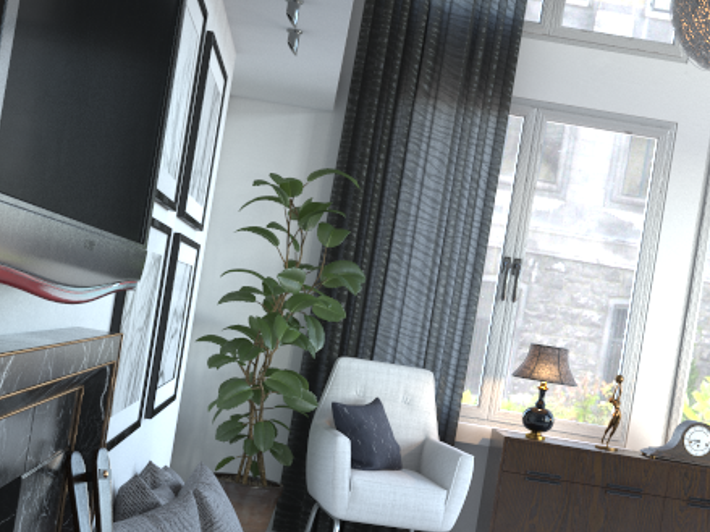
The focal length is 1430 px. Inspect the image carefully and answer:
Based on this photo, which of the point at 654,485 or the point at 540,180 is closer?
the point at 654,485

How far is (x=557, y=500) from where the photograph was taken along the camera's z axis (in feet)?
19.5

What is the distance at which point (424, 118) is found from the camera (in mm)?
6355

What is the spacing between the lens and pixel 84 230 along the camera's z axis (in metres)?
1.57

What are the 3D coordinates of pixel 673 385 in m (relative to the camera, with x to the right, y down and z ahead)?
(1.43, 0.54, 6.49)

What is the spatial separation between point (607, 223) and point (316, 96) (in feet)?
4.85

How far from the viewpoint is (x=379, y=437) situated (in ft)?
19.0

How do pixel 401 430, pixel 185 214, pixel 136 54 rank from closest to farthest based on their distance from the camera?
pixel 136 54 → pixel 185 214 → pixel 401 430

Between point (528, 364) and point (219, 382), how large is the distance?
138cm

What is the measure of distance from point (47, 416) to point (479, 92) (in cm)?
452

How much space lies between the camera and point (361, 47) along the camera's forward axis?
20.8ft

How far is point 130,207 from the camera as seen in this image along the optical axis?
6.48ft

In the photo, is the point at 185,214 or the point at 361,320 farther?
the point at 361,320

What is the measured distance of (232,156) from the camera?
21.1 feet

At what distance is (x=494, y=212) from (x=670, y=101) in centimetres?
93

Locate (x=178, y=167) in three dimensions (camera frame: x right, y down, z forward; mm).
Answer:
(-446, -249, 3618)

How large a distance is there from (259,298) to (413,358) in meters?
0.74

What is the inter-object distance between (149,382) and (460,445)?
2747 millimetres

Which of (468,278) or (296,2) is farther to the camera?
(468,278)

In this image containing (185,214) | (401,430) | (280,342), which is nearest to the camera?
(185,214)

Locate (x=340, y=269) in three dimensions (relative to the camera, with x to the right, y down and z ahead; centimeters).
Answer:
(-6, 1, 588)

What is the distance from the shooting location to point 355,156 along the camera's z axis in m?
6.36

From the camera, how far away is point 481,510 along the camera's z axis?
20.5 feet
